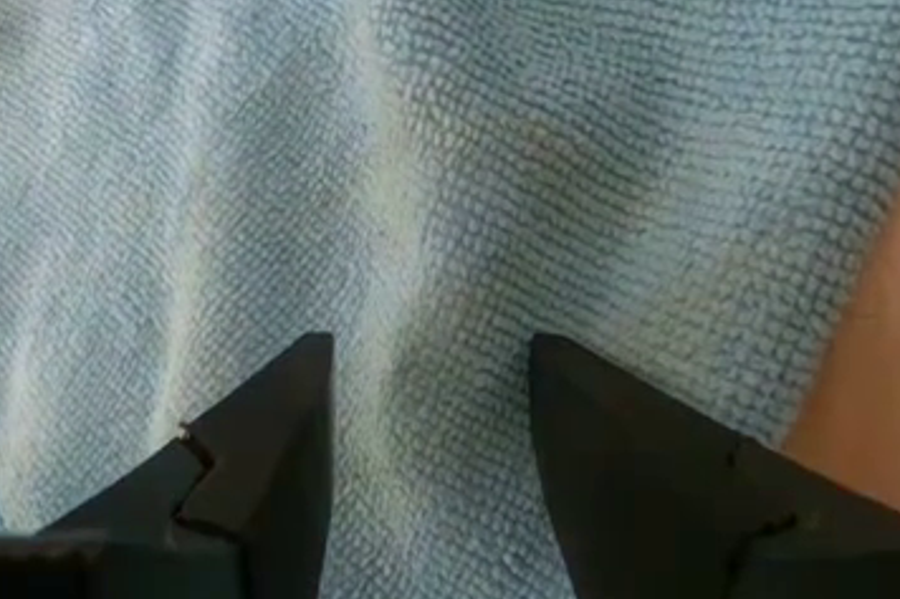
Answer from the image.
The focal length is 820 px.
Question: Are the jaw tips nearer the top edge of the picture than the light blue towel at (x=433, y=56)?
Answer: No.

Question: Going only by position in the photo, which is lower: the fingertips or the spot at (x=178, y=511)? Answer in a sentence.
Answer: In the photo, the spot at (x=178, y=511) appears lower than the fingertips.

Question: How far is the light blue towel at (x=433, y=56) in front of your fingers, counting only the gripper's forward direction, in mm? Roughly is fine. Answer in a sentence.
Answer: The fingertips would come level with the light blue towel after a forward move of 20 mm.

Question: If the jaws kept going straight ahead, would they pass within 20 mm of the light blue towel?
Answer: no

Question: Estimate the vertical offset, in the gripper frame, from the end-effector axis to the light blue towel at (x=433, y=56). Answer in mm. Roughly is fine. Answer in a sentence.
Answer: For the arm to point straight at the light blue towel at (x=433, y=56), its up/down shift in the gripper frame is 38 mm up.

